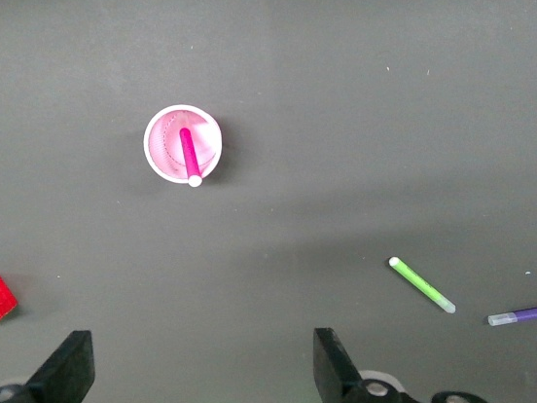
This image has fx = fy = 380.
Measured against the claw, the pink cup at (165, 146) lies left.
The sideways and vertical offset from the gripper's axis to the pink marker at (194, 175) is 0.029 m to the left and 0.079 m up.
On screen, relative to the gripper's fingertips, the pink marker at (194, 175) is higher.
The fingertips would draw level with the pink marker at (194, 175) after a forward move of 0.269 m.
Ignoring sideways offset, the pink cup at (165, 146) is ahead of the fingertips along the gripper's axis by 0.374 m.
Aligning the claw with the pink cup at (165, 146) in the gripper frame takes 0.078 m to the left and 0.121 m up.
